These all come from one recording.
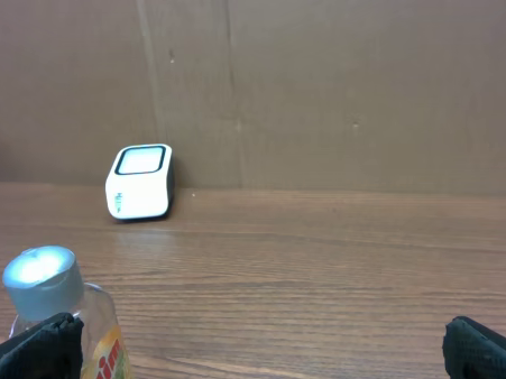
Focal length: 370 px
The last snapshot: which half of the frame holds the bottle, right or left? Left.
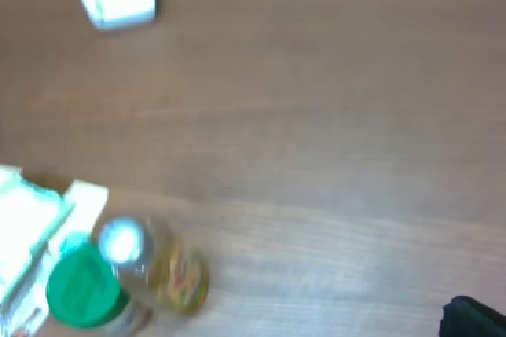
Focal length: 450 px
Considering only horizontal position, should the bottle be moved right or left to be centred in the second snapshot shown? Right.
